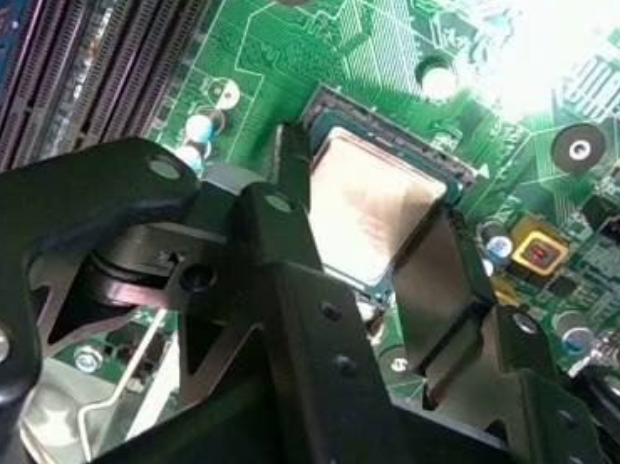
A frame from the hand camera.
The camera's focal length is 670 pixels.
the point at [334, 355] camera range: 3.2 in
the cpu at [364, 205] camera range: 6.1 in
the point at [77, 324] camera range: 4.1 in
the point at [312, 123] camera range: 5.9 in
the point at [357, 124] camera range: 5.9 in
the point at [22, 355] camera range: 2.6 in
